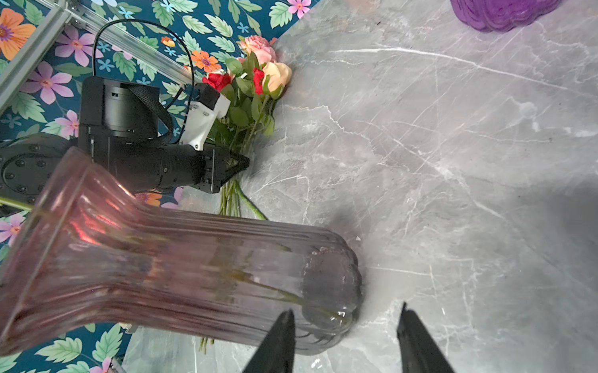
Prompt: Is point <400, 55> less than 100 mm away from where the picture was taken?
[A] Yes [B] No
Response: B

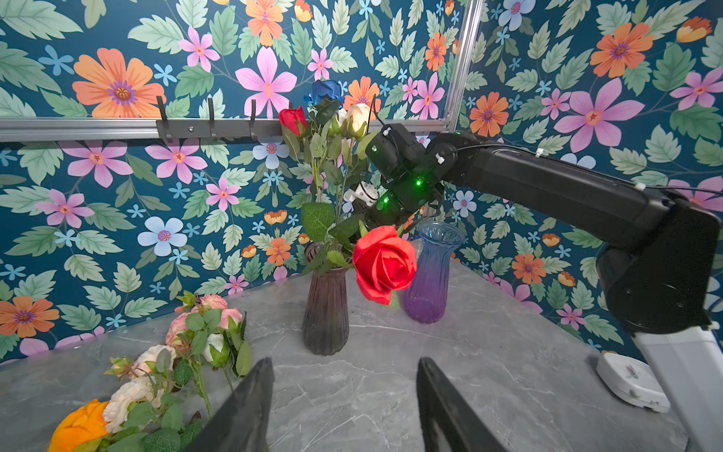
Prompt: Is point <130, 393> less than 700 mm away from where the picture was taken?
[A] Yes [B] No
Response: A

